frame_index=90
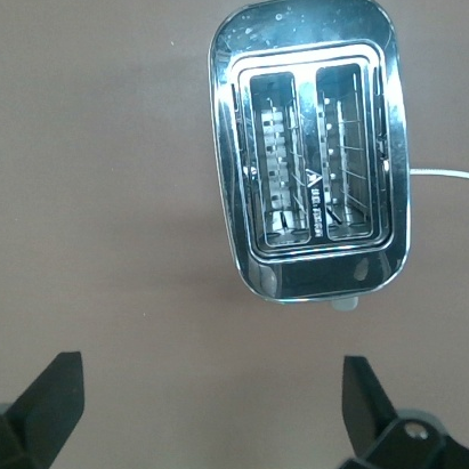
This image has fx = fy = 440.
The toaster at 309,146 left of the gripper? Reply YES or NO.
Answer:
NO.
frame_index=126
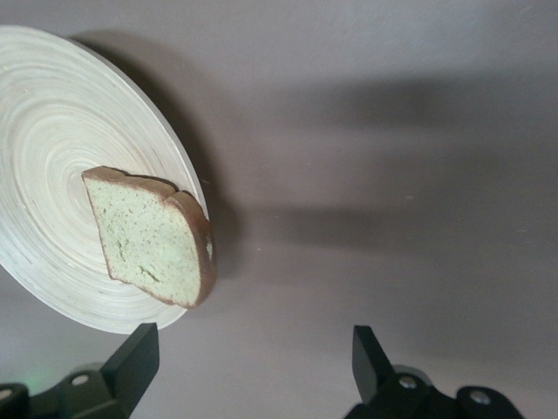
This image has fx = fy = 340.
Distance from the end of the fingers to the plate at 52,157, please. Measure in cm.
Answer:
The gap between the jaw tips and the plate at 52,157 is about 29.4cm.
